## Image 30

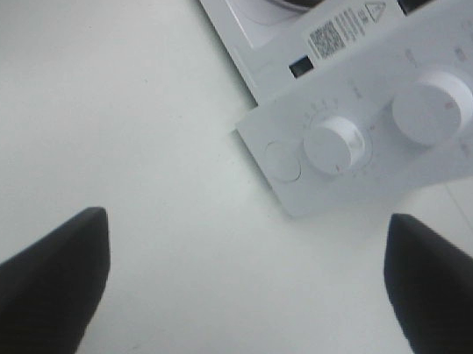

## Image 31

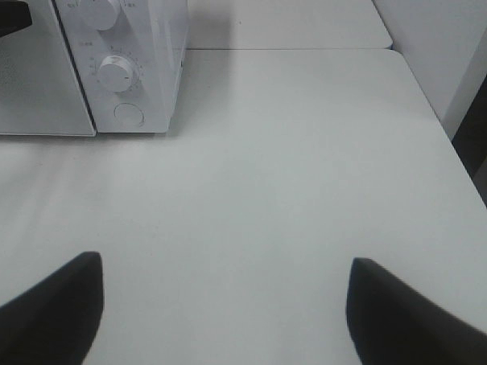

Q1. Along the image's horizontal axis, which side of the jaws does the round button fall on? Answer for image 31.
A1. left

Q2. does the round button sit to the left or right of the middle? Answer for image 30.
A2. right

